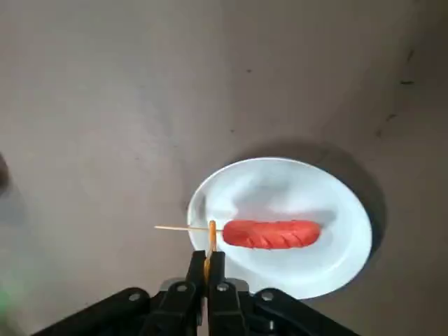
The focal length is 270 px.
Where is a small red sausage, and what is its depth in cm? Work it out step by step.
Pixel: (271, 233)
Edges: (221, 234), (319, 234)
Size in the image = 319 − 221 = 98 px
Real size ≈ 9.6 cm
Depth = focal length × real size ÷ size in the image = 270 × 9.6 ÷ 98 = 26.4 cm
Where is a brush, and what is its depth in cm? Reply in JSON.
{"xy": [211, 241], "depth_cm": 17.8}
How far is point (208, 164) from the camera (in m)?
0.278
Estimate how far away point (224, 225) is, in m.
0.284
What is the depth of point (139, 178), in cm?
31.2
